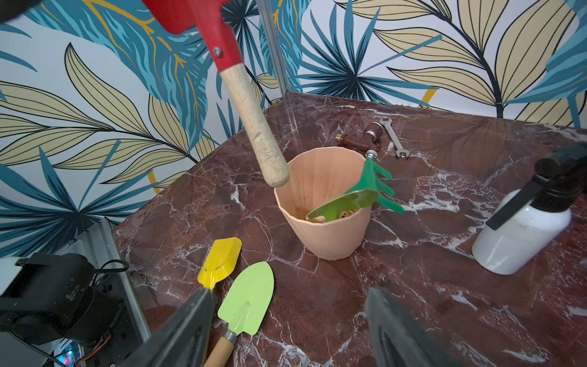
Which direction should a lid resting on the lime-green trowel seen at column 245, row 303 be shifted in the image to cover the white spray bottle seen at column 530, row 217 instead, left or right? right
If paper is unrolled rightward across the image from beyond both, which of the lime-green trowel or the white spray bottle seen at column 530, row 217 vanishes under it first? the lime-green trowel
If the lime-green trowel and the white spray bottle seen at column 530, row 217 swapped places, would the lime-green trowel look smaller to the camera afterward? no
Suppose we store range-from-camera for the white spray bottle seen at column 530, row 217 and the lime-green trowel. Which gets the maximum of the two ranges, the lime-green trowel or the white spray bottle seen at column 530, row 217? the lime-green trowel
